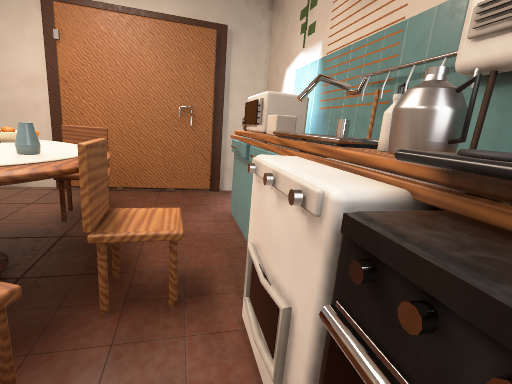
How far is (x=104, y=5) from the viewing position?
328.3cm

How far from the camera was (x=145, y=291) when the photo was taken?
163.3 cm

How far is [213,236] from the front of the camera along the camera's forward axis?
8.244 ft

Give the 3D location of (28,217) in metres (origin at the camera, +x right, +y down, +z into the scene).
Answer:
(-2.149, 0.241, 2.597)

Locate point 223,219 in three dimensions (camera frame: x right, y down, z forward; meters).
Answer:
(-0.353, 0.299, 2.986)

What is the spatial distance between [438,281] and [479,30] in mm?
1169

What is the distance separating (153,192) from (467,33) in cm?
362.6

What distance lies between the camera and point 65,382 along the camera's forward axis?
1.04 m

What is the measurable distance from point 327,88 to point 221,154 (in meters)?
2.14

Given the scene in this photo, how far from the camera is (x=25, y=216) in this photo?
2615 millimetres

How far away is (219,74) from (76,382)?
3.62 meters

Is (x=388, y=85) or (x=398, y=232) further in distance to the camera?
(x=388, y=85)

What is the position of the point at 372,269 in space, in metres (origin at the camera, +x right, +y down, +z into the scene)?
(0.187, 0.124, 0.441)

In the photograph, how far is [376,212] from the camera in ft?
1.84

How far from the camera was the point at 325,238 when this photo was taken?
0.64 meters

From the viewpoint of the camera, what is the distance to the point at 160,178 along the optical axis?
3.85 m

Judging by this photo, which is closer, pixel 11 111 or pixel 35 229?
pixel 35 229

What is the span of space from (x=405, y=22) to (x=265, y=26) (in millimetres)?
2797

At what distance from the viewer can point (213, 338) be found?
131.8 cm

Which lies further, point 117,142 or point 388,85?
point 117,142

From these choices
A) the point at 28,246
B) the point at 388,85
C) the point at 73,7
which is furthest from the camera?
the point at 73,7

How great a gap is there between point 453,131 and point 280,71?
122.34 inches

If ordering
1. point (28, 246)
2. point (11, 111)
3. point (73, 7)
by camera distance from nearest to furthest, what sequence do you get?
point (28, 246), point (73, 7), point (11, 111)
